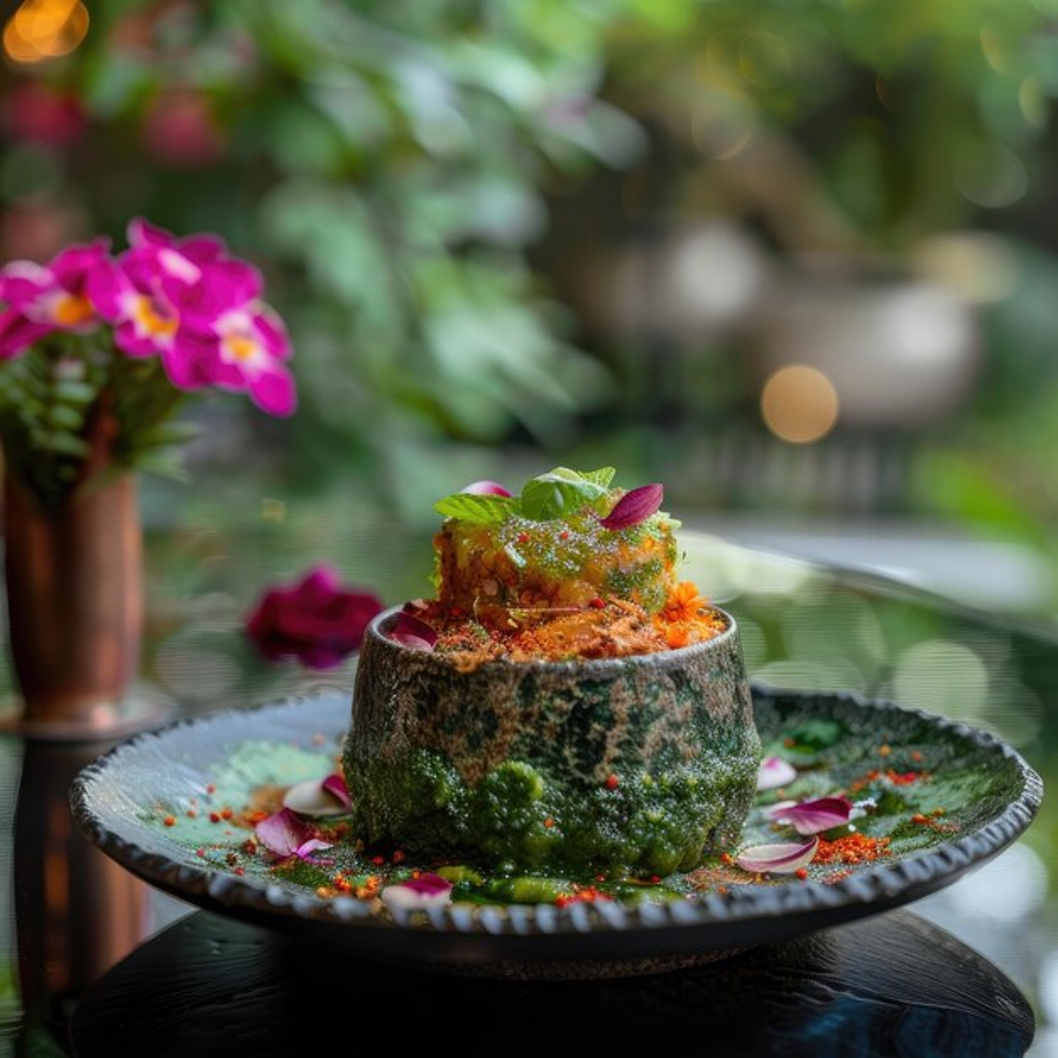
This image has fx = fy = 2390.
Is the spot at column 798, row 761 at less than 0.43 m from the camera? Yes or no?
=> No.
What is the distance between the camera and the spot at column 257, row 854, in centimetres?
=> Approximately 57.5 cm.
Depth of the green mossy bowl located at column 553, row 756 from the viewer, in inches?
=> Approximately 21.9 in.
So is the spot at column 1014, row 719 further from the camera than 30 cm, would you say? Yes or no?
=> Yes.
